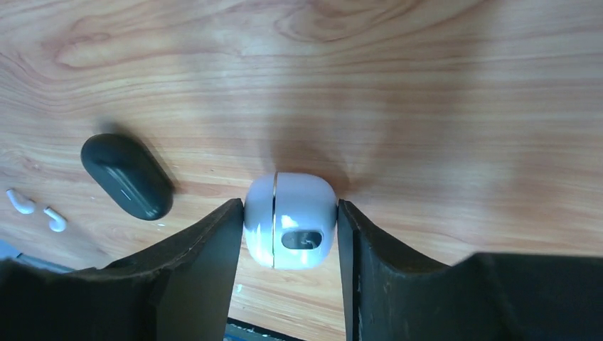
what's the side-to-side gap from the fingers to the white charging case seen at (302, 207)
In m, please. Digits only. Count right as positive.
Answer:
0.008
